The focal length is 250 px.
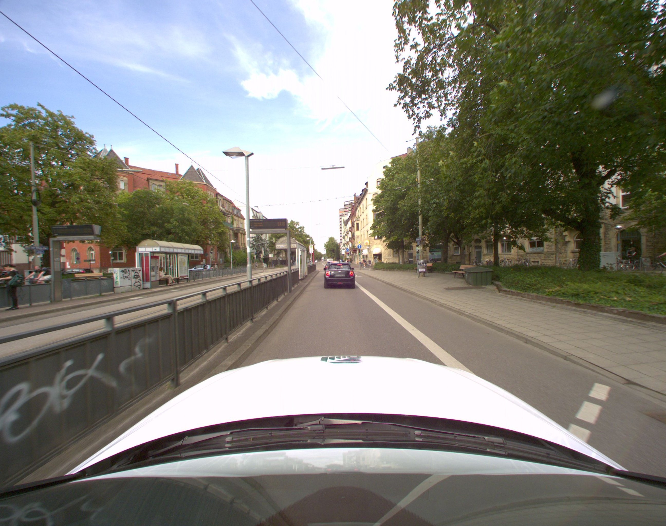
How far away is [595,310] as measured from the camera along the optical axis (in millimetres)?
5797

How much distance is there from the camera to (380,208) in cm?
2524

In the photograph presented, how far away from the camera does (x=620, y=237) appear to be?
23580 millimetres

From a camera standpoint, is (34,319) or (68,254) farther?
(68,254)

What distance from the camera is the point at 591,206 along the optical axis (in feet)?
30.0

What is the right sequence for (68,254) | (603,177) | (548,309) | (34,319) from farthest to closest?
(68,254) → (603,177) → (34,319) → (548,309)

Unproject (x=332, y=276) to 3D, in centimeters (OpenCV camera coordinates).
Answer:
(-29, 80, 1299)

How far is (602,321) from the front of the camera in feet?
17.1

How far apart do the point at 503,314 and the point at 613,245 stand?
28.1 m

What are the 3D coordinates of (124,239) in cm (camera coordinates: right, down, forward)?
(-2273, -229, 2656)

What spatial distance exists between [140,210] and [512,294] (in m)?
35.7

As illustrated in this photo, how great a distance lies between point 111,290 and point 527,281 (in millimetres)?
18908

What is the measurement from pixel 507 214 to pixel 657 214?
6.67m

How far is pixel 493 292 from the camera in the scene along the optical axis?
952cm

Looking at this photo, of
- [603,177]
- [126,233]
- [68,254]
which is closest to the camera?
[603,177]

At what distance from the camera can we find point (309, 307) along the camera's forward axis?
8.04 meters

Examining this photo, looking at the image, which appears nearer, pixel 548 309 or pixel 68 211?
pixel 548 309

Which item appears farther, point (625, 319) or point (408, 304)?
point (408, 304)

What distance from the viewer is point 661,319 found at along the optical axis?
4703 mm

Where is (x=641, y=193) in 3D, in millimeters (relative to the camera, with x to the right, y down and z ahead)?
(7380, -1641, 6042)

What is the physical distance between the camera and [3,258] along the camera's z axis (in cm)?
4933

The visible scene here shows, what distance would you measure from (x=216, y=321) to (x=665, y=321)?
26.3ft

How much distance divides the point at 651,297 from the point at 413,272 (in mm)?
17753
